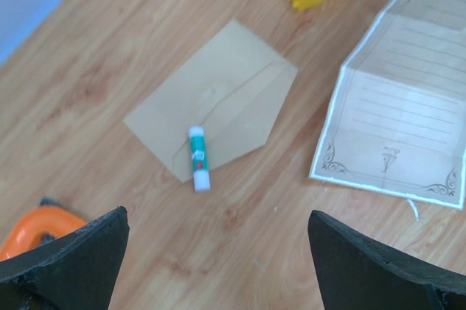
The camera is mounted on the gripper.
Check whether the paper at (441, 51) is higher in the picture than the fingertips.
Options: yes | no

yes

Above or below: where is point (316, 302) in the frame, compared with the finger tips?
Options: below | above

below

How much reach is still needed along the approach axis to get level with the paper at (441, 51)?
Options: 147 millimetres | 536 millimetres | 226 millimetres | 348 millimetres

226 millimetres

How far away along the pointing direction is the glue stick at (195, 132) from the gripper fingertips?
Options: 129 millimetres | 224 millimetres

224 millimetres

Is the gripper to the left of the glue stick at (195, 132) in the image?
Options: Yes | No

No

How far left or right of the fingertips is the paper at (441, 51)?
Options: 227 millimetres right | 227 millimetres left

227 millimetres right

